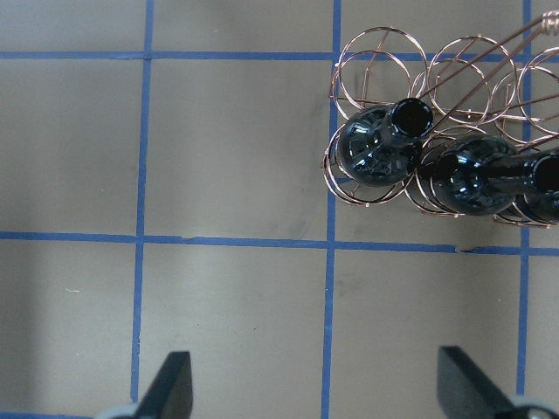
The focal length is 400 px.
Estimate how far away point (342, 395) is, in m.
0.505
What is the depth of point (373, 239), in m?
0.504
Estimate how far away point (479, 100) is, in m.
0.497
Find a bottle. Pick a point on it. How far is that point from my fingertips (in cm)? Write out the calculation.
Where the fingertips would meet: pixel (312, 358), depth ≈ 16.0 cm
Bottle: pixel (377, 150), depth ≈ 32.2 cm
Forward = object depth − fingertip depth = 32.2 − 16.0 = 16.2 cm
Right of the fingertips ≈ 6.3 cm
Down from the fingertips ≈ -10.5 cm
Total distance = √(forward² + right² + down²) = √(16.2² + 6.3² + (-10.5)²) = 20.3 cm
